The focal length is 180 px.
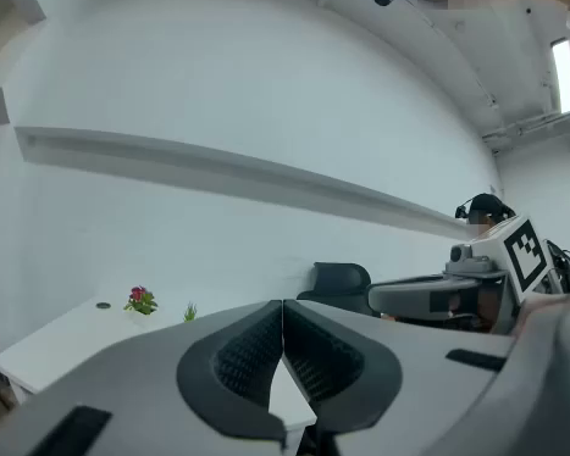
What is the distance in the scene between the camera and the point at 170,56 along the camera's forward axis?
546 mm

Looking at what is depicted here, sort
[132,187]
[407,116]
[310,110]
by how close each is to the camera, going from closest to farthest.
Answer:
[132,187], [310,110], [407,116]

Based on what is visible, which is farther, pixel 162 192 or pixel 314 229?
pixel 314 229

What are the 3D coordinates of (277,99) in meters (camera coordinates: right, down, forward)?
(-0.032, -0.578, 0.716)

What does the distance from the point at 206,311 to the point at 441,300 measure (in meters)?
0.883

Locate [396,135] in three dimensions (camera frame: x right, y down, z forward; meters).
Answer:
(0.707, -0.573, 0.982)

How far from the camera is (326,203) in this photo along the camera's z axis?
95.5 cm

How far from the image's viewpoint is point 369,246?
1.068 m

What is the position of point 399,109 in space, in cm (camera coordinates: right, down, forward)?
(81.1, -82.0, 102.0)

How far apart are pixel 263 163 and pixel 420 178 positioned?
1059 mm

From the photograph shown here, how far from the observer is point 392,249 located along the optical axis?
1141 millimetres

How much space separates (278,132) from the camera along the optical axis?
0.718 meters

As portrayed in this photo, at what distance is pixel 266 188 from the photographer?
2.783 feet

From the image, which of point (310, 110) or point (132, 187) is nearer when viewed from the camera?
point (132, 187)

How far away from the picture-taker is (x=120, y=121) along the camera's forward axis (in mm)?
502

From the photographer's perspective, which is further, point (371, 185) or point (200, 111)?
point (371, 185)

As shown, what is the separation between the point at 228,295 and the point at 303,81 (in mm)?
1110

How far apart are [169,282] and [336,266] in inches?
31.04

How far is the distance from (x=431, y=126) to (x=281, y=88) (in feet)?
4.362

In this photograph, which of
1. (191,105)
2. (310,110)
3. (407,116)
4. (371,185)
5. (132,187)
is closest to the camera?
(191,105)

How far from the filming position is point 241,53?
0.650 meters

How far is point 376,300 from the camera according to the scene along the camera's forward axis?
0.157 m

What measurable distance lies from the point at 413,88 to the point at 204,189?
178.1 cm
